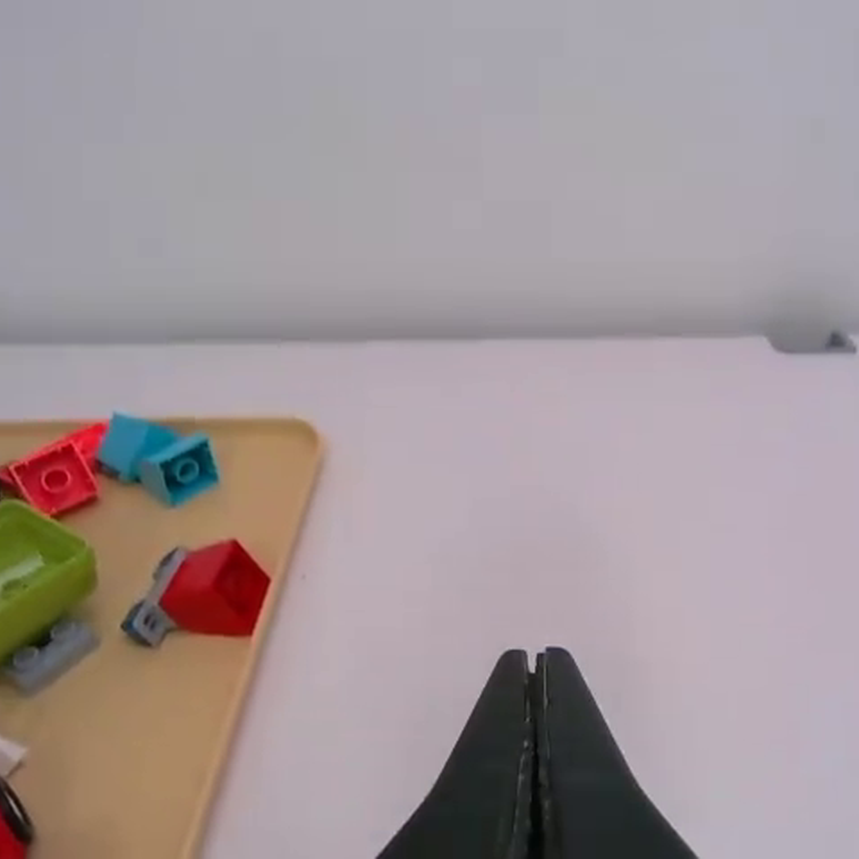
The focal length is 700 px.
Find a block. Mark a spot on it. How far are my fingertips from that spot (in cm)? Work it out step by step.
Where the fingertips would meet: at (529, 689), depth ≈ 9.5 cm
Block: at (178, 473), depth ≈ 38.3 cm
Ahead = object depth − fingertip depth = 38.3 − 9.5 = 28.8 cm
Right of the fingertips ≈ -19.2 cm
Down from the fingertips ≈ -1.4 cm
Straight-line distance = √(ahead² + right² + down²) = √(28.8² + (-19.2)² + (-1.4)²) = 34.6 cm
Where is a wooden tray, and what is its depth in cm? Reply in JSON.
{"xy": [126, 738], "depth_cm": 27.2}
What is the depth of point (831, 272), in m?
0.569
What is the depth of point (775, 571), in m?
0.353
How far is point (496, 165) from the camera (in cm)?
50.7
